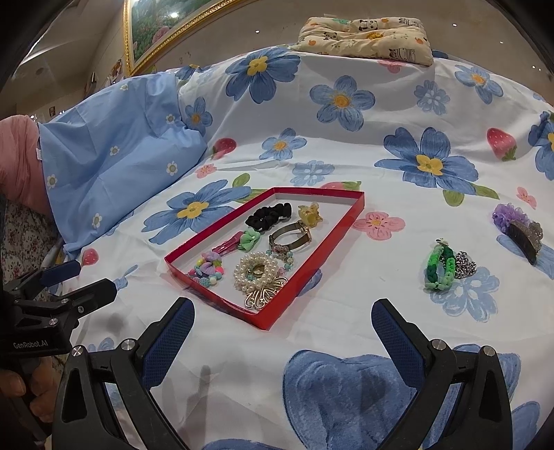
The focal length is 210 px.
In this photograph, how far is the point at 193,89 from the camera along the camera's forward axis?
0.658 meters

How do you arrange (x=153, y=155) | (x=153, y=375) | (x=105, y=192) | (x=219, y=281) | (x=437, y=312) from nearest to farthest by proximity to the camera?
1. (x=153, y=375)
2. (x=437, y=312)
3. (x=219, y=281)
4. (x=105, y=192)
5. (x=153, y=155)

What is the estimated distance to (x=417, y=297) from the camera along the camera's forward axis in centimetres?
18.2

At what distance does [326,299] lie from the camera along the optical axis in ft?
0.678

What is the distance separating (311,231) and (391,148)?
373mm

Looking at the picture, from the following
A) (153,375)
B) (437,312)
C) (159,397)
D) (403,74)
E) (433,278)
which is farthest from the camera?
(403,74)

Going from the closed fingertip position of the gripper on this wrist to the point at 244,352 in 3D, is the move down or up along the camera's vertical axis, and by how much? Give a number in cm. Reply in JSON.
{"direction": "down", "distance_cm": 5.0}

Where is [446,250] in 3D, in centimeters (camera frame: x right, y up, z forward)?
(21.0, -1.6, 21.2)

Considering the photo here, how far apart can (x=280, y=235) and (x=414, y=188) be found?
0.284 metres

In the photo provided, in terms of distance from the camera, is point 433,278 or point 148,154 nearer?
point 433,278

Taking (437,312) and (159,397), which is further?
(437,312)

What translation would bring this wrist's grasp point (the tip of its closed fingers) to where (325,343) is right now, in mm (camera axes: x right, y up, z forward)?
(36, -55, 34)

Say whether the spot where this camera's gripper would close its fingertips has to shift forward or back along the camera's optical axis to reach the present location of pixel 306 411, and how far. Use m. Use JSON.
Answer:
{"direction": "back", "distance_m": 0.023}

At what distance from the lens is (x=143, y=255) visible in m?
0.348

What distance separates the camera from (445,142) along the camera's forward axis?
1.343 ft

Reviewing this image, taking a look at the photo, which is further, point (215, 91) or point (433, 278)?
point (215, 91)

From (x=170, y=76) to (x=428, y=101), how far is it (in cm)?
106.2

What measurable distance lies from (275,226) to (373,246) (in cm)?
17.1

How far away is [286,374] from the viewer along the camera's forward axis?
4.86 inches

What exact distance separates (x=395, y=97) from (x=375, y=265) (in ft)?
1.660

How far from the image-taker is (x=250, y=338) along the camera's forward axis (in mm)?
158

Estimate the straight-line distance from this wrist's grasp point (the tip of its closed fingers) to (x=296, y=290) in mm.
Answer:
91

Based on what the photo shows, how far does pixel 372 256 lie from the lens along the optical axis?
9.84 inches

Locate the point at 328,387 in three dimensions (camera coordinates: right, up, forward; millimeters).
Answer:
(31, -98, 111)

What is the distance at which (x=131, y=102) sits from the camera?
604 millimetres

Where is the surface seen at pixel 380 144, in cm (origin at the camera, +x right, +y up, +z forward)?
(26.9, 25.4, 49.8)

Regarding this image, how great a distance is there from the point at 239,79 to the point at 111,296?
2.364 ft
